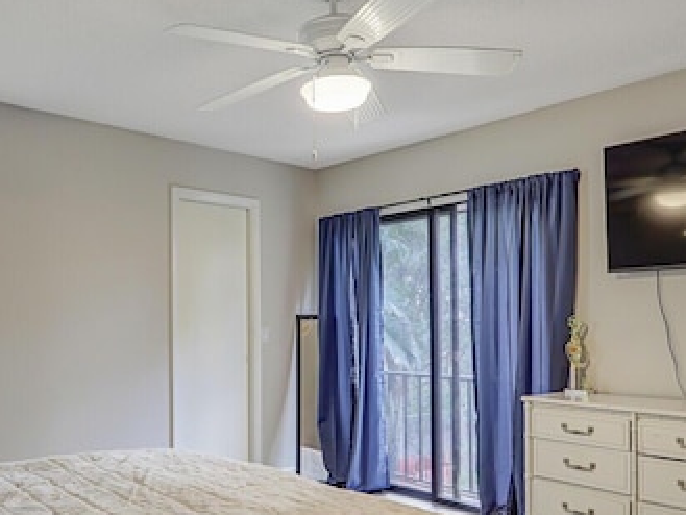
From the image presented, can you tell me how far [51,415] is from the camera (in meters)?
3.73

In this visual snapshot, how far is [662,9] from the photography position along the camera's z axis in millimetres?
2996

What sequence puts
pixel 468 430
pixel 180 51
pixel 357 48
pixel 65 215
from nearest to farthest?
pixel 357 48 → pixel 180 51 → pixel 65 215 → pixel 468 430

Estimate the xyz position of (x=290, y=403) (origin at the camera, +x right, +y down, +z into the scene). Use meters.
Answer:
(-0.43, 1.18, 5.33)

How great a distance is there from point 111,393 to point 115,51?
2121 mm

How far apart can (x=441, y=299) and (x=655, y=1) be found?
92.7 inches

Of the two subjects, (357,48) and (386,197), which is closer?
(357,48)

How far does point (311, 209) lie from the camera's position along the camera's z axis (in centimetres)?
563

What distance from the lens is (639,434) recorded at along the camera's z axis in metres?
3.32

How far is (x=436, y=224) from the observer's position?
4.86m

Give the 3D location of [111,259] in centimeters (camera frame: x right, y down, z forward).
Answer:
(-149, 1, 415)

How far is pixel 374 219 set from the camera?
16.8ft

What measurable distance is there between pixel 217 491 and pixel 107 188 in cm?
272

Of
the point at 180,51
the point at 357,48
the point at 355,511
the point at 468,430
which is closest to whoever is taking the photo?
the point at 355,511

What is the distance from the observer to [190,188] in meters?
4.68

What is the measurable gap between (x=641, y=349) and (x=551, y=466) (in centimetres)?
79

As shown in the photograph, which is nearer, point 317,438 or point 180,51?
point 180,51

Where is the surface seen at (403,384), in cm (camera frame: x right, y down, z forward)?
(43, 96, 508)

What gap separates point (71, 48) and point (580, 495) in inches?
129

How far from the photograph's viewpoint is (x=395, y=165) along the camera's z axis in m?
5.09

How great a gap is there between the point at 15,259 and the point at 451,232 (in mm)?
2848

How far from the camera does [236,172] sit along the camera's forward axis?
16.5 ft
